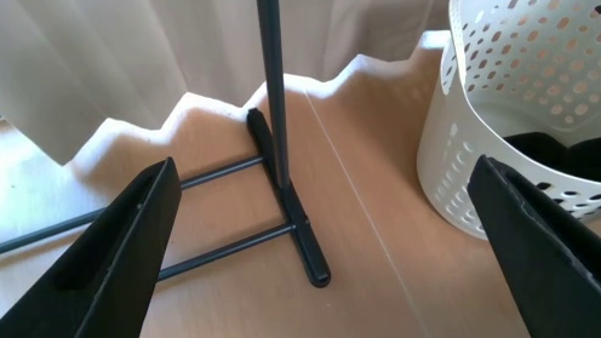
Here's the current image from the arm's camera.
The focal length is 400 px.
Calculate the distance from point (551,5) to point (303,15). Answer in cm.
Roughly 42.5cm.
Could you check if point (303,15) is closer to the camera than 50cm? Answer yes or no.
No.
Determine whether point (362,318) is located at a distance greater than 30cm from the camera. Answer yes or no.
Yes.
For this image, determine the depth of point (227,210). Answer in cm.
Roughly 78.4cm.
